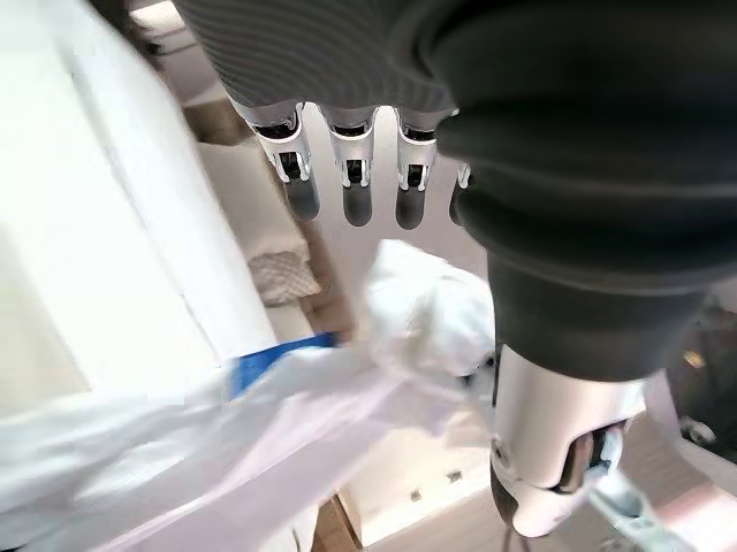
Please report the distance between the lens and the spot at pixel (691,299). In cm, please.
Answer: 6.5cm
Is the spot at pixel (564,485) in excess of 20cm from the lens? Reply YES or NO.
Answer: NO
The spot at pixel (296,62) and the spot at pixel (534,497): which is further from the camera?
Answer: The spot at pixel (534,497)
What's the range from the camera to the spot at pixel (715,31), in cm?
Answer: 3.9cm
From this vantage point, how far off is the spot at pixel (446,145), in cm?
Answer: 7.1cm
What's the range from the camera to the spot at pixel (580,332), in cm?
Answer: 7.5cm
